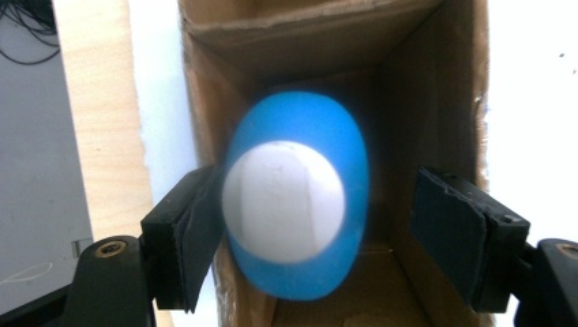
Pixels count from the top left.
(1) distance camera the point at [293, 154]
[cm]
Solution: 8.0 cm
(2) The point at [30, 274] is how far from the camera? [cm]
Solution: 107.3 cm
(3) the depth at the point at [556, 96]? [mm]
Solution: 246 mm
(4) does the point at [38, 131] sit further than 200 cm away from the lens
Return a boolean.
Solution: False
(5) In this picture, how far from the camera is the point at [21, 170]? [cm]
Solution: 104.6 cm
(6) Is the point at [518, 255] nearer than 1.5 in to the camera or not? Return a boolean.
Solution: False
